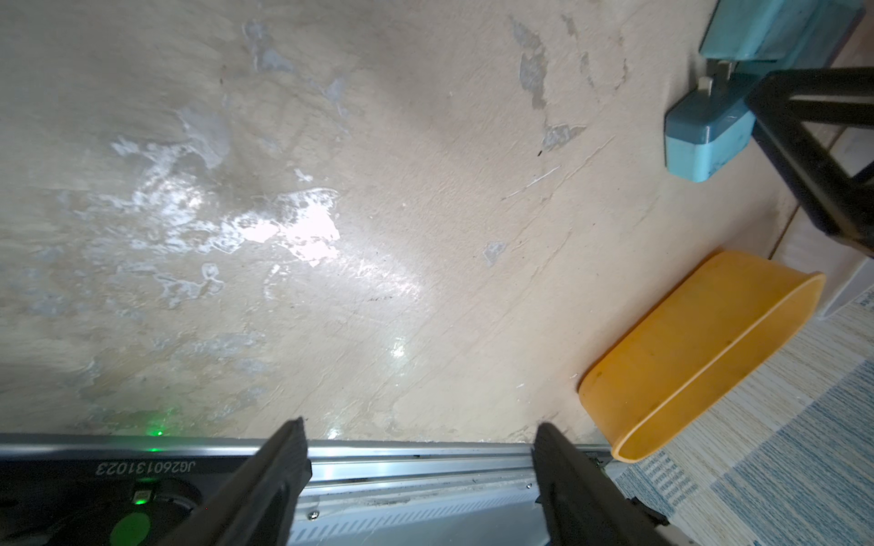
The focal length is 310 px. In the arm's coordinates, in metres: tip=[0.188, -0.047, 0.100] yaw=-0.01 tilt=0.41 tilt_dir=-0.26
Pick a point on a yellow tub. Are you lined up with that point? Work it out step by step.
Yellow tub: at (744, 302)
Where the gripper would land: (361, 278)
Error right in the image: about 0.330 m
Error up in the image: about -0.082 m
Image right, in the arm's axes = (cos(yaw), sin(yaw)) = (cos(-0.01), sin(-0.01)) = (1.000, -0.010)
Image up, in the arm's axes = (-sin(yaw), cos(yaw)) = (0.010, 1.000)
Move = error right * image right + error up * image up = 0.330 * (1.000, -0.010) + (-0.082) * (0.010, 1.000) = (0.329, -0.085) m
Goal = tip + move = (0.188, -0.047) + (0.329, -0.085) = (0.517, -0.132) m
Length of the move = sqrt(0.329^2 + (-0.085)^2) = 0.340 m
Lined up (within 0.02 m)? 0.340 >= 0.02, so no
